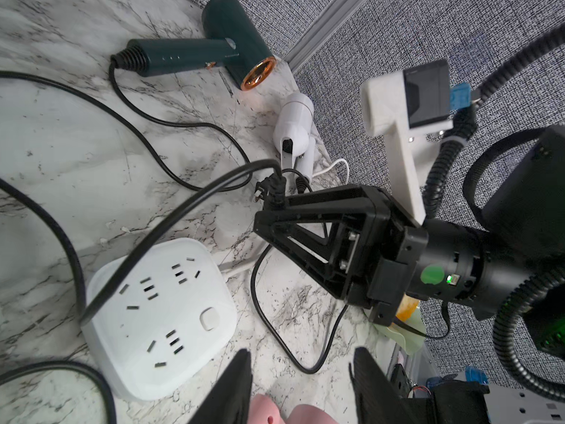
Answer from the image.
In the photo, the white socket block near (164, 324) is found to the left of the gripper.
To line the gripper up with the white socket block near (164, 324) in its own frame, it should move 9.7 cm left and 5.4 cm down.
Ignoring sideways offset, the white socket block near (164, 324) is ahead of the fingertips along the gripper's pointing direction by 6.3 cm.
